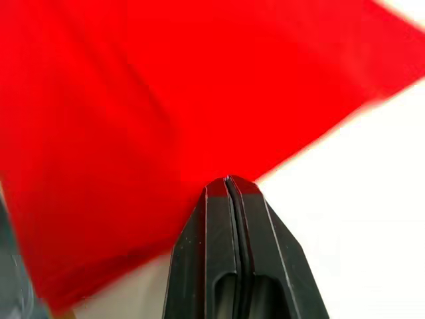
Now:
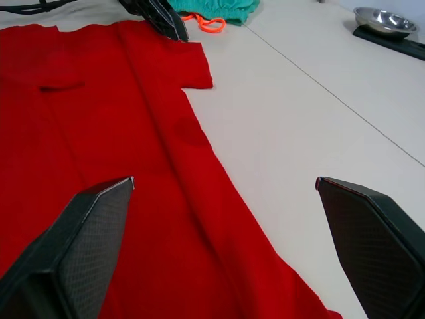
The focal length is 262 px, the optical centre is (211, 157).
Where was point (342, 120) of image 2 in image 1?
out of view
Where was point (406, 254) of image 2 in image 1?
on the gripper
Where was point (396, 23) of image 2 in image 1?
out of view
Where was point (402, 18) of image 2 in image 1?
out of view
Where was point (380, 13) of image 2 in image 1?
out of view
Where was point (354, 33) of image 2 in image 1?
out of view
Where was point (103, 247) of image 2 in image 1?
on the gripper
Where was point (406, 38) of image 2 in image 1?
out of view
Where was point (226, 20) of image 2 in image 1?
out of view
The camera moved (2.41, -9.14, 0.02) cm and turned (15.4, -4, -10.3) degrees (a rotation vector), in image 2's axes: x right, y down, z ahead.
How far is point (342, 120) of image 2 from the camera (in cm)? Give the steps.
Same point in image 1: out of view, so can't triangulate
Depth ≈ 30.9 cm
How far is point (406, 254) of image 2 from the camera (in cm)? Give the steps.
Same point in image 1: it moves with the camera, so can't triangulate
Depth ≈ 5.7 cm
